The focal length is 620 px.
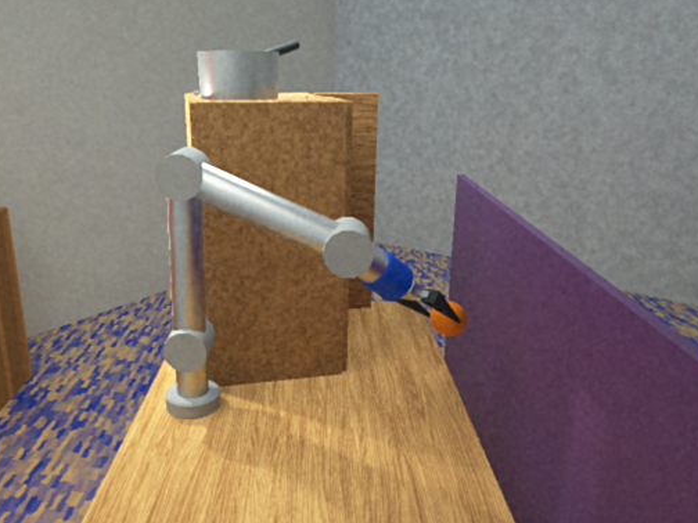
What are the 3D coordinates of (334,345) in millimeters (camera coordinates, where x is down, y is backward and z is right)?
(186, -1384, -33)

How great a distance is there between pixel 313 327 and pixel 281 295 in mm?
106

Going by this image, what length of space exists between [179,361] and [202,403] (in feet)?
0.324

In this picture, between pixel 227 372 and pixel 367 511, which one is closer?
pixel 367 511

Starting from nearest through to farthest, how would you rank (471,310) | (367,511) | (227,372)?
(367,511) < (227,372) < (471,310)

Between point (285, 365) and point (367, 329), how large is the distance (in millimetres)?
344

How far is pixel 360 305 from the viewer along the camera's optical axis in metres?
1.788

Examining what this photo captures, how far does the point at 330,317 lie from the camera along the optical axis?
1.361 metres

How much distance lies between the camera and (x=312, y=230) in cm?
105.2

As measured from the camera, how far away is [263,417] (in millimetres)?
1231

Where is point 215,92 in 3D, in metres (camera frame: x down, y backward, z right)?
(-0.342, -1.241, -0.270)

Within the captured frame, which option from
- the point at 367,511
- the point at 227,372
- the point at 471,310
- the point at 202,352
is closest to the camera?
the point at 367,511

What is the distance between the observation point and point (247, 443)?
3.752 feet

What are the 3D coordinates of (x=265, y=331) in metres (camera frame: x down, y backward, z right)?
(0.150, -1.330, -0.180)

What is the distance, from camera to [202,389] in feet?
4.034

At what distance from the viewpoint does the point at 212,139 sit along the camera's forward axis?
1182 millimetres

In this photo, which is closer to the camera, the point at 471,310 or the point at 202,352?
the point at 202,352

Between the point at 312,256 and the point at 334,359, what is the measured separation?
0.249 m

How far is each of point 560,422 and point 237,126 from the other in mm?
779

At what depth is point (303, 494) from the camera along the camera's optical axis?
1013mm

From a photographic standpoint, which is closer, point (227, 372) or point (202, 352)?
point (202, 352)

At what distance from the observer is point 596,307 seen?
0.904 meters

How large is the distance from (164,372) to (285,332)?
0.995 feet
